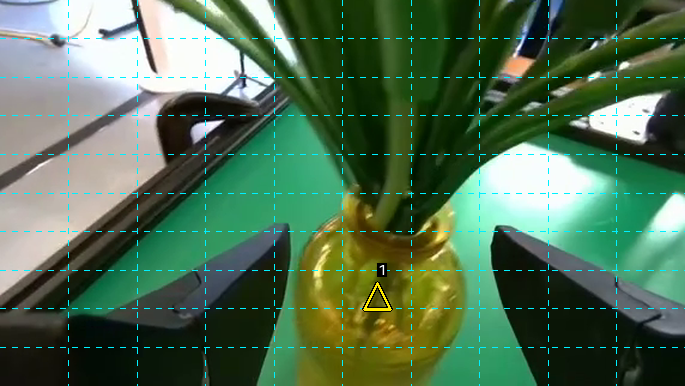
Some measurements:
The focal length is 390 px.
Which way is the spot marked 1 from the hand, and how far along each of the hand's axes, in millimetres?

5 millimeters to the left, then 9 millimeters down, then 12 millimeters back

